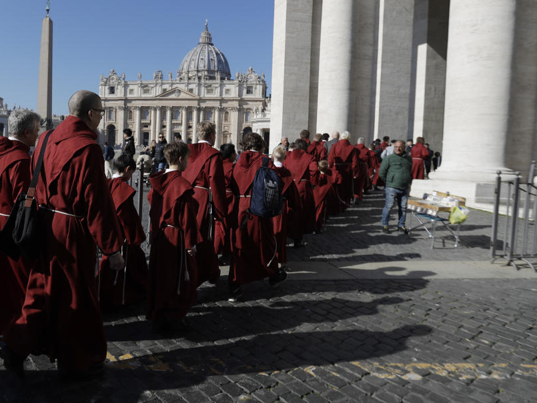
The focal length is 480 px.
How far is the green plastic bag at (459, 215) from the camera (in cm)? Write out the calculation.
Edges: (449, 215), (468, 215)
Physical size ≈ 26.1 cm
Size in the image = 468 - 449 = 19 px
Depth = focal length × physical size / size in the image = 480 × 26.1 / 19 = 659.4 cm
